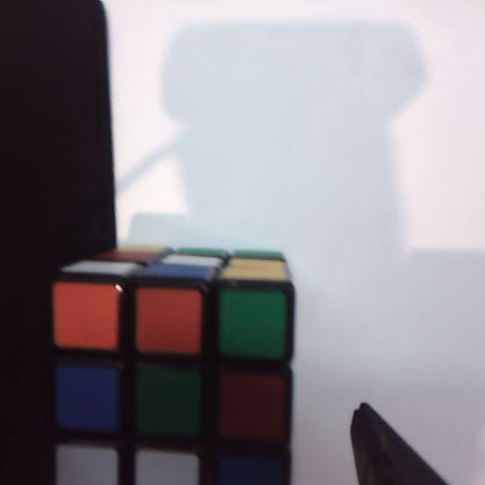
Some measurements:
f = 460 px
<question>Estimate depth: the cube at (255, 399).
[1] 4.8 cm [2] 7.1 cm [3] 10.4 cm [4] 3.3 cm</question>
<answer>3</answer>
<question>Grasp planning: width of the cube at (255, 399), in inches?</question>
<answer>0.6 in</answer>
